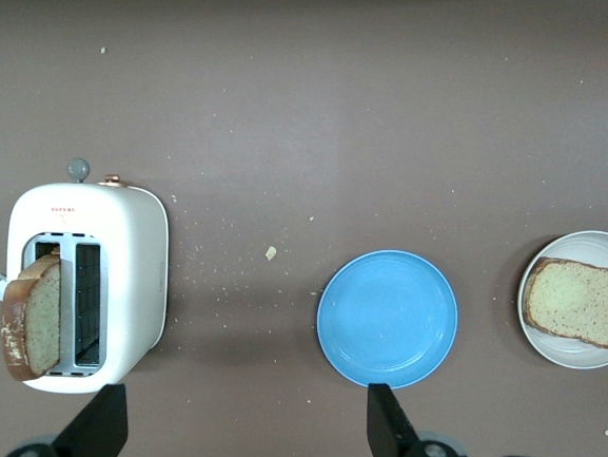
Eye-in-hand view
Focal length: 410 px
Measure the gap from the fingertips to the bread slice @ (31, 306).
(A) 28 cm
(B) 10 cm
(C) 6 cm
(D) 17 cm
Answer:
(A)
Alignment to the toaster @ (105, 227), two components please: lateral and vertical.
(A) right 16 cm and up 5 cm
(B) right 16 cm and down 5 cm
(C) left 16 cm and up 5 cm
(D) left 16 cm and down 5 cm
Answer:
(C)
Camera distance of the toaster?
(A) 20 cm
(B) 84 cm
(C) 41 cm
(D) 10 cm
Answer:
(C)
